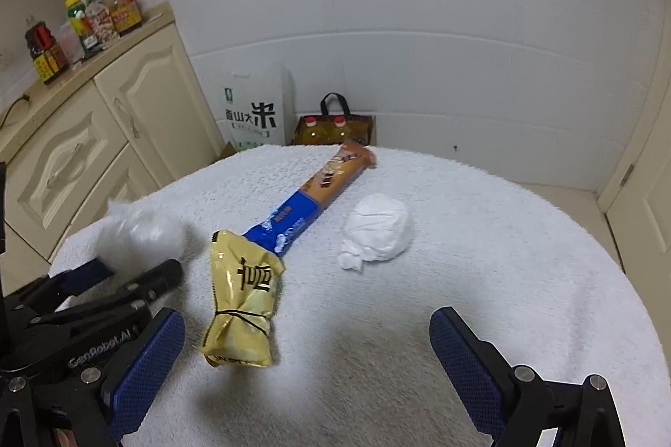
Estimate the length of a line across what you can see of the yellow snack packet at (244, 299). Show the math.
Real span ≈ 3.3 cm
Edges: (213, 297), (274, 302)
Apparent span = √((274 - 213)² + (302 - 297)²) = 61 px
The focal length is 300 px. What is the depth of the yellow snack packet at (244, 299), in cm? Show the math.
Distance = focal length × real span / apparent span = 300 × 3.3 / 61 = 16.2 cm
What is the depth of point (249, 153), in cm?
25.5
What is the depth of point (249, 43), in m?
0.85
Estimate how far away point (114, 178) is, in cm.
71.2
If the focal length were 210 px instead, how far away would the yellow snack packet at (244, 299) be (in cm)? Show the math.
Distance = focal length × real span / apparent span = 210 × 3.3 / 61 = 11.4 cm
